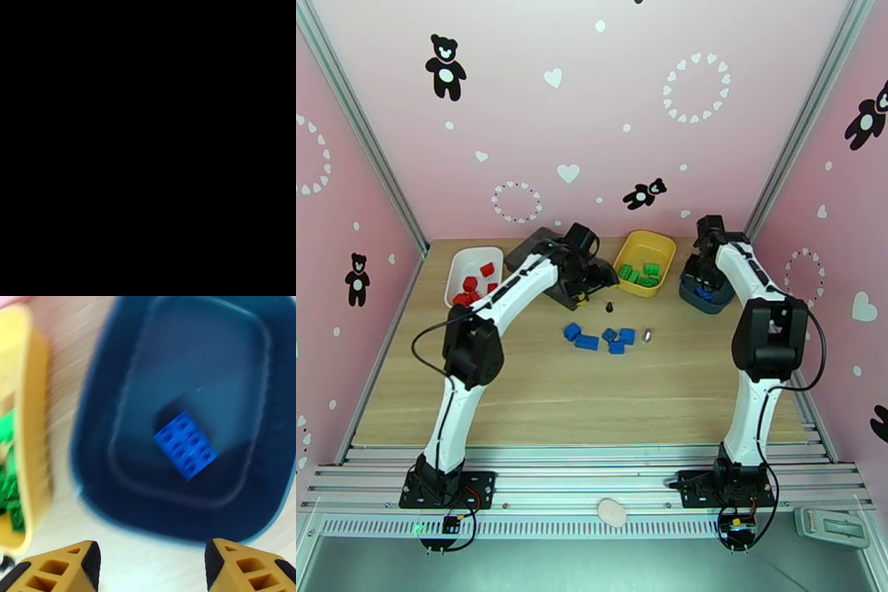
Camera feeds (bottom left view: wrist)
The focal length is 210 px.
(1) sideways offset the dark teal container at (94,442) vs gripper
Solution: Estimate: 4.5 cm to the left.
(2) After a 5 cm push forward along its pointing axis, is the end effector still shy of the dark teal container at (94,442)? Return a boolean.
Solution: true
